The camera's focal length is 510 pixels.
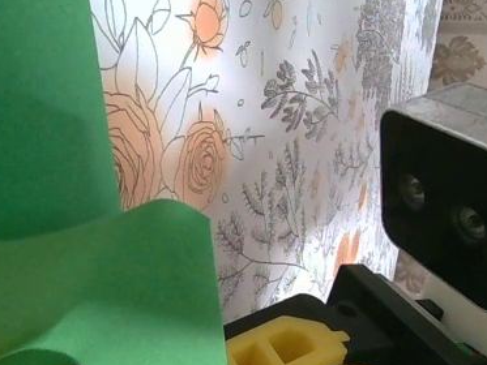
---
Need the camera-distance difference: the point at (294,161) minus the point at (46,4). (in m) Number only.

0.144

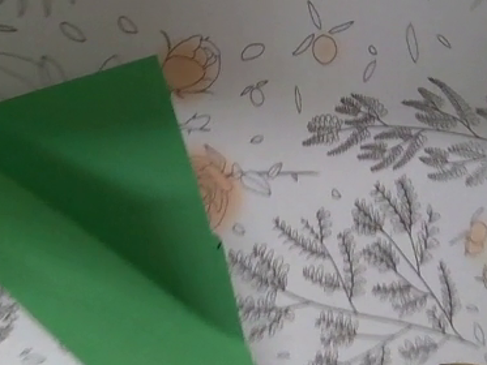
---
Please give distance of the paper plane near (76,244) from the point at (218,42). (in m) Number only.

0.075

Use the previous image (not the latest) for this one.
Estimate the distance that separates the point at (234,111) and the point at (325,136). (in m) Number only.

0.108

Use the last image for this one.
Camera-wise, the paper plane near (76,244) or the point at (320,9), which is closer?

paper plane near (76,244)

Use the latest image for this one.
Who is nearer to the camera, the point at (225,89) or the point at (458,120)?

point at (225,89)

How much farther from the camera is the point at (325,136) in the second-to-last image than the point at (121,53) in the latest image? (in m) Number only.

0.109

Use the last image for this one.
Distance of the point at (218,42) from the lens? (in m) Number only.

0.157

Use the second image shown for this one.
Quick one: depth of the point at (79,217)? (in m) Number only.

0.146

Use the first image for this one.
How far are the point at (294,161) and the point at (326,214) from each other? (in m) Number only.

0.075

